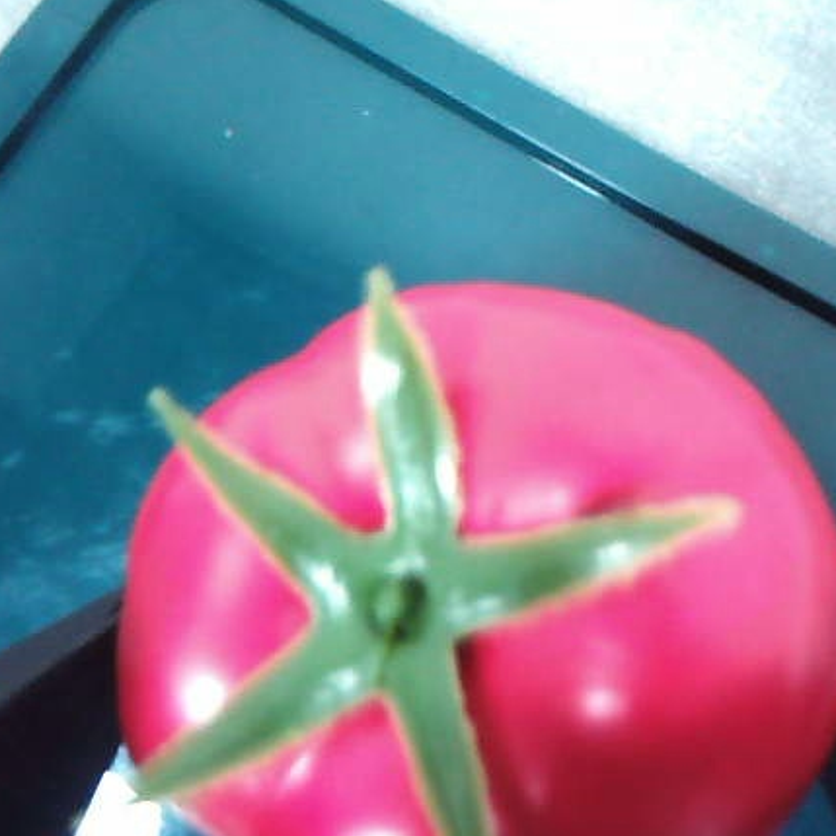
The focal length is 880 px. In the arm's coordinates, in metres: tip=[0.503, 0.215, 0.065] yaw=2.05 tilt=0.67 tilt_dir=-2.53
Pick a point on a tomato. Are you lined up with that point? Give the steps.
Tomato: pixel (638, 712)
Going straight down, the gripper lands at: (468, 607)
Gap right in the picture ≈ 0.018 m
Gap up in the picture ≈ -0.011 m
Picture right, in the arm's axes = (cos(yaw), sin(yaw)) = (cos(2.05), sin(2.05)) = (-0.461, 0.887)
Picture up, in the arm's axes = (-sin(yaw), cos(yaw)) = (-0.887, -0.461)
Move = gap right × picture right + gap up × picture up = 0.018 × (-0.461, 0.887) + (-0.011) × (-0.887, -0.461) = (0.001, 0.021) m
New position = tip + move = (0.503, 0.215) + (0.001, 0.021) = (0.504, 0.236) m
Length of the move = √(0.001² + 0.021²) = 0.021 m
Lined up (within 0.02 m)? 0.021 ≥ 0.02, so no
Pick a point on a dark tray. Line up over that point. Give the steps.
Dark tray: pixel (215, 131)
Going straight down, the gripper lands at: (468, 607)
Gap right in the picture ≈ -0.048 m
Gap up in the picture ≈ 0.086 m
Picture right, in the arm's axes = (cos(yaw), sin(yaw)) = (cos(2.05), sin(2.05)) = (-0.461, 0.887)
Picture up, in the arm's axes = (-sin(yaw), cos(yaw)) = (-0.887, -0.461)
Move = gap right × picture right + gap up × picture up = -0.048 × (-0.461, 0.887) + 0.086 × (-0.887, -0.461) = (-0.054, -0.082) m
New position = tip + move = (0.503, 0.215) + (-0.054, -0.082) = (0.449, 0.133) m
Length of the move = √((-0.054)² + (-0.082)²) = 0.098 m
Lined up before moving (within 0.02 m)? 0.098 ≥ 0.02, so no
